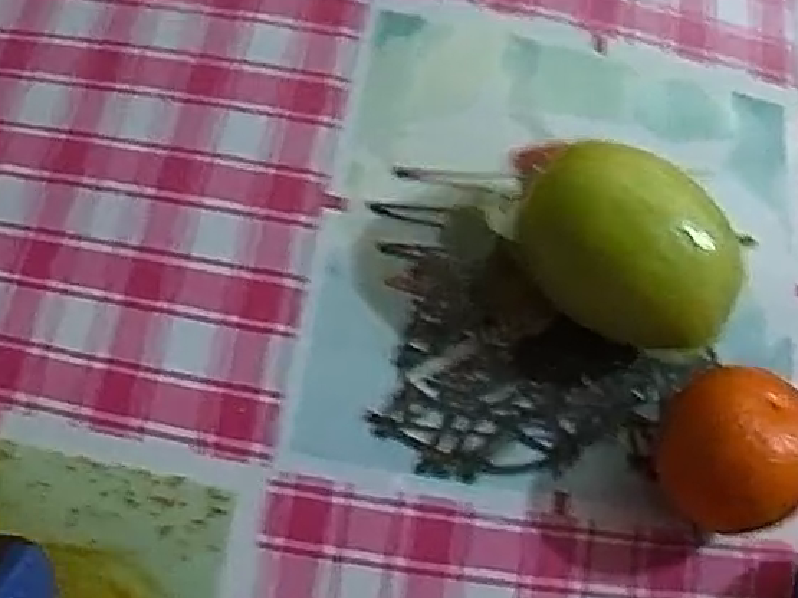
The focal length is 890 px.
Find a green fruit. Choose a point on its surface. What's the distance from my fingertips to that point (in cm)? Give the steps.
Where the fingertips would meet: at (414, 513), depth: about 13.1 cm
Green fruit: at (626, 265), depth: about 17.1 cm
Forward = object depth - fingertip depth = 17.1 - 13.1 = 4.0 cm
Right of the fingertips: about 4.2 cm
Down from the fingertips: about -3.8 cm
Straight-line distance = sqrt(forward^2 + right^2 + down^2) = sqrt(4.0^2 + 4.2^2 + (-3.8)^2) = 6.9 cm
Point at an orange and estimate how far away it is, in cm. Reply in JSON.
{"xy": [741, 447], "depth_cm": 16.2}
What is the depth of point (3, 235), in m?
0.189
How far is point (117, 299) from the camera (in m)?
0.187
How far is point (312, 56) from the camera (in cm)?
21.4
